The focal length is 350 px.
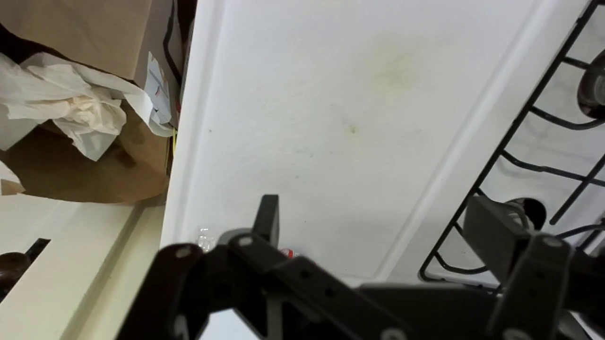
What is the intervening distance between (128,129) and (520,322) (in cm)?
58.3

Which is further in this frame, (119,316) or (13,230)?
(13,230)

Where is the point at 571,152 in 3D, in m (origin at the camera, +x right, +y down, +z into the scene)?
(0.335, -0.024, 0.435)

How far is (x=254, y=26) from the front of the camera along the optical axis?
283 millimetres

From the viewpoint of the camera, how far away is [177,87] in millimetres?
550

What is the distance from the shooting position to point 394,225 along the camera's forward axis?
1.336 ft

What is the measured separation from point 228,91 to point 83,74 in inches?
9.34

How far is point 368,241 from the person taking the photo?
0.42 meters

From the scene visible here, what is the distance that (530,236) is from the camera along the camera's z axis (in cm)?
12.1

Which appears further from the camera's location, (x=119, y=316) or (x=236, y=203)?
(x=119, y=316)

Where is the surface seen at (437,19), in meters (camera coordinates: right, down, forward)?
(0.112, -0.128, 0.292)

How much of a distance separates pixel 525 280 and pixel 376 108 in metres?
0.25

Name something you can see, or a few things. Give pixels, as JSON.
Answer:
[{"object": "bottle", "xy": [205, 239]}]

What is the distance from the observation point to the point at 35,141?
54.1 cm

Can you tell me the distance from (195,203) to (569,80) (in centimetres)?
43.2

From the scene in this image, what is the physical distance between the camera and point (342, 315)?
0.08 meters

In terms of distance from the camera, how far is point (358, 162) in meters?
0.36

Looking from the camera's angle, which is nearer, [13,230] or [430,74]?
[430,74]
